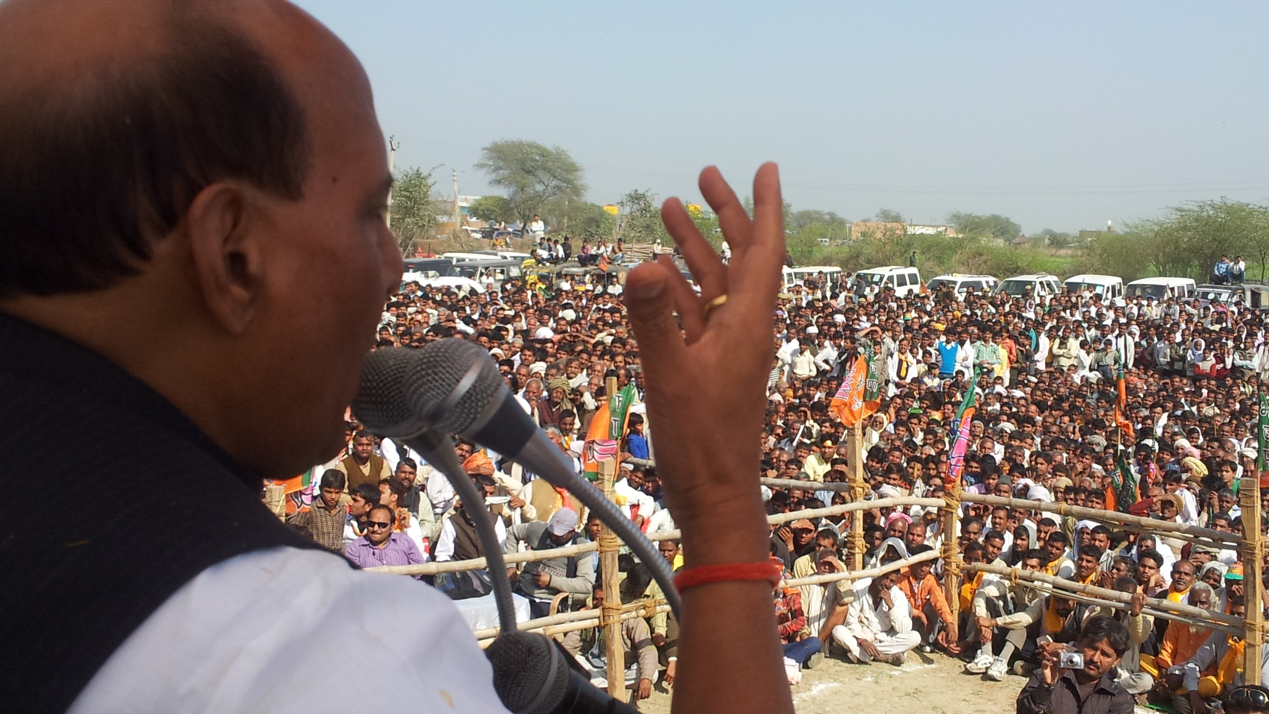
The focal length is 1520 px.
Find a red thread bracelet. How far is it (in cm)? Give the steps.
Pixel: (727, 574)
Opposite edges: (675, 577), (779, 570)
Size in pixels = √((779 - 675)² + (577 - 570)²) = 104 px
Real size ≈ 6.0 cm
Depth = focal length × real size / size in pixels = 1520 × 6.0 / 104 = 87.7 cm
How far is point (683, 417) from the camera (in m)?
0.87
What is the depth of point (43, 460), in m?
0.71
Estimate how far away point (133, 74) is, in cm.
75.8
